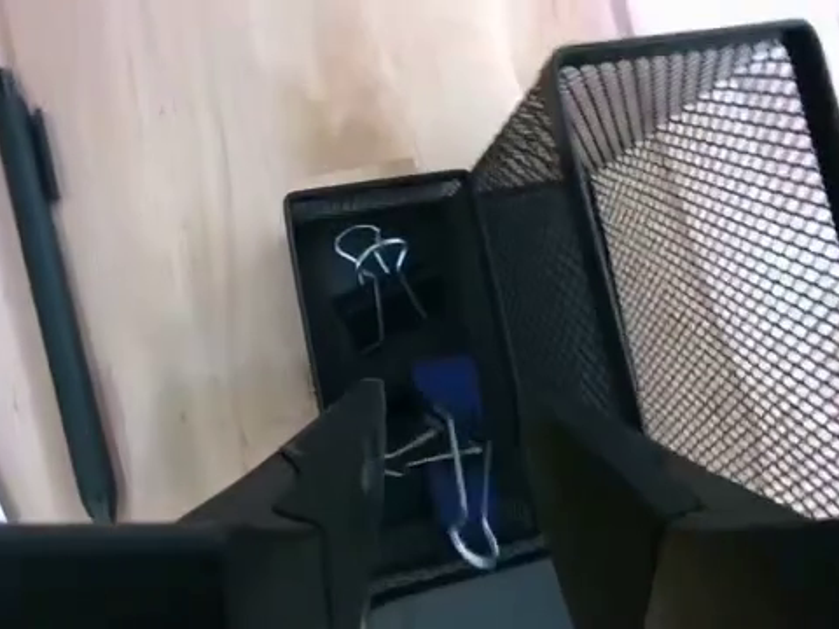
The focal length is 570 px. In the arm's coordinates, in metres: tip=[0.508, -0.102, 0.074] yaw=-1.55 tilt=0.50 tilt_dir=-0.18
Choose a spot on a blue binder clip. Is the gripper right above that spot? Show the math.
Blue binder clip: pixel (448, 458)
Going straight down, the gripper lands at: (418, 401)
Offset right in the picture ≈ 0.010 m
Offset up in the picture ≈ -0.017 m
Picture right, in the arm's axes = (cos(yaw), sin(yaw)) = (cos(-1.55), sin(-1.55)) = (0.021, -1.000)
Picture up, in the arm's axes = (-sin(yaw), cos(yaw)) = (1.000, 0.021)
Move = offset right × picture right + offset up × picture up = 0.010 × (0.021, -1.000) + (-0.017) × (1.000, 0.021) = (-0.017, -0.010) m
Goal = tip + move = (0.508, -0.102) + (-0.017, -0.010) = (0.491, -0.112) m
Length of the move = √((-0.017)² + (-0.010)²) = 0.01972 m
Lined up (within 0.02 m)? 0.01972 < 0.02, so yes
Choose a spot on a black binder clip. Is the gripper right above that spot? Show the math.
Black binder clip: pixel (376, 283)
Going straight down, the gripper lands at: (418, 401)
Offset right in the picture ≈ -0.013 m
Offset up in the picture ≈ 0.038 m
Picture right, in the arm's axes = (cos(yaw), sin(yaw)) = (cos(-1.55), sin(-1.55)) = (0.021, -1.000)
Picture up, in the arm's axes = (-sin(yaw), cos(yaw)) = (1.000, 0.021)
Move = offset right × picture right + offset up × picture up = -0.013 × (0.021, -1.000) + 0.038 × (1.000, 0.021) = (0.038, 0.014) m
Goal = tip + move = (0.508, -0.102) + (0.038, 0.014) = (0.546, -0.088) m
Length of the move = √(0.038² + 0.014²) = 0.040 m
Lined up (within 0.02 m)? 0.040 ≥ 0.02, so no
